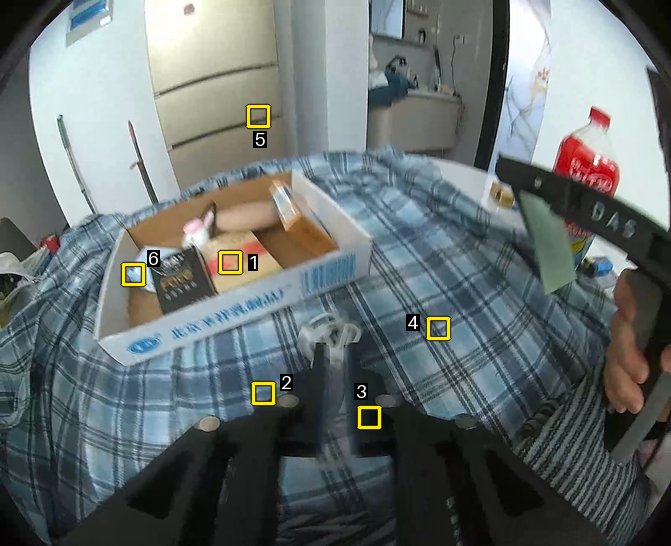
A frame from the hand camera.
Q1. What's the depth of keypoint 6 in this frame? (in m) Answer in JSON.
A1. {"estimate_m": 0.202}

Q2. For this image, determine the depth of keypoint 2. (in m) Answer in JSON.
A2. {"estimate_m": 0.158}

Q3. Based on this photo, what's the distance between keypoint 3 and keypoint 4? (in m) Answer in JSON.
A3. {"estimate_m": 0.138}

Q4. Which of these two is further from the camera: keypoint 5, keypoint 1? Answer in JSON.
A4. {"estimate": "keypoint 5"}

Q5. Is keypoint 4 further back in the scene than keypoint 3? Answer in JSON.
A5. {"estimate": true}

